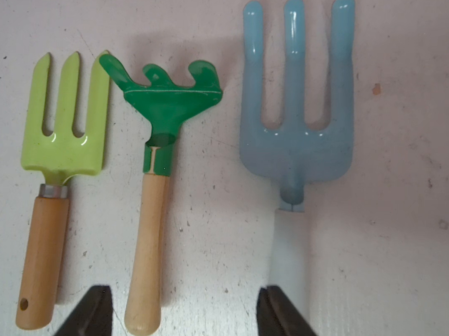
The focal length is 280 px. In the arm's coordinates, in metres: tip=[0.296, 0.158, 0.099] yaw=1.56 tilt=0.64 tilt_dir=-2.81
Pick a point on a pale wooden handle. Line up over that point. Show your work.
Pale wooden handle: at (51, 208)
Spot straight below the gripper: (227, 246)
Error right in the image: about -0.119 m
Error up in the image: about 0.021 m
Image right, in the arm's axes = (cos(yaw), sin(yaw)) = (cos(1.56), sin(1.56)) = (0.011, 1.000)
Image up, in the arm's axes = (-sin(yaw), cos(yaw)) = (-1.000, 0.011)
Move = error right * image right + error up * image up = -0.119 * (0.011, 1.000) + 0.021 * (-1.000, 0.011) = (-0.022, -0.119) m
Goal = tip + move = (0.296, 0.158) + (-0.022, -0.119) = (0.274, 0.039) m
Distance to move = sqrt((-0.022)^2 + (-0.119)^2) = 0.121 m
Lined up to begin with (within 0.02 m)? 0.121 >= 0.02, so no
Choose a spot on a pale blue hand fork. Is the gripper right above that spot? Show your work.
Pale blue hand fork: at (294, 154)
Spot straight below the gripper: (227, 246)
Error right in the image: about 0.041 m
Error up in the image: about 0.054 m
Image right, in the arm's axes = (cos(yaw), sin(yaw)) = (cos(1.56), sin(1.56)) = (0.011, 1.000)
Image up, in the arm's axes = (-sin(yaw), cos(yaw)) = (-1.000, 0.011)
Move = error right * image right + error up * image up = 0.041 * (0.011, 1.000) + 0.054 * (-1.000, 0.011) = (-0.054, 0.042) m
Goal = tip + move = (0.296, 0.158) + (-0.054, 0.042) = (0.242, 0.200) m
Distance to move = sqrt((-0.054)^2 + 0.042^2) = 0.068 m
Lined up (within 0.02 m)? 0.068 >= 0.02, so no
